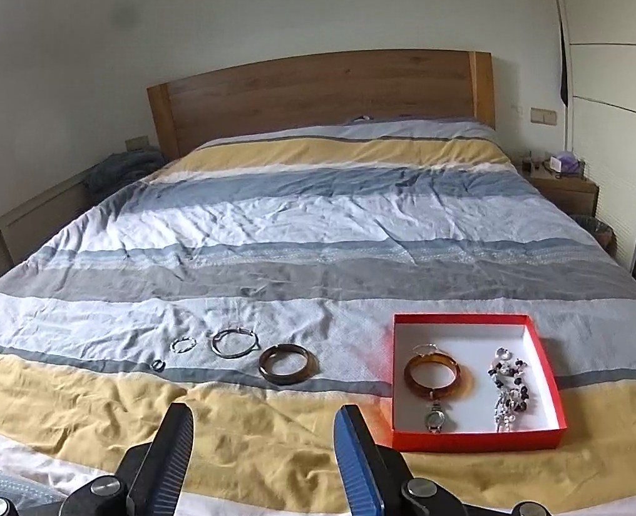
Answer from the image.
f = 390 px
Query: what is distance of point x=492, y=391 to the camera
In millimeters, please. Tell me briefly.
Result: It's roughly 432mm from the lens.
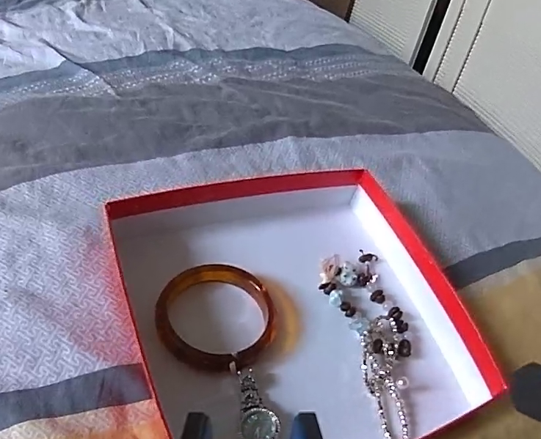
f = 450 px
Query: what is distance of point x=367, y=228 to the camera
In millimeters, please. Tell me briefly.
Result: It's roughly 364mm from the lens.
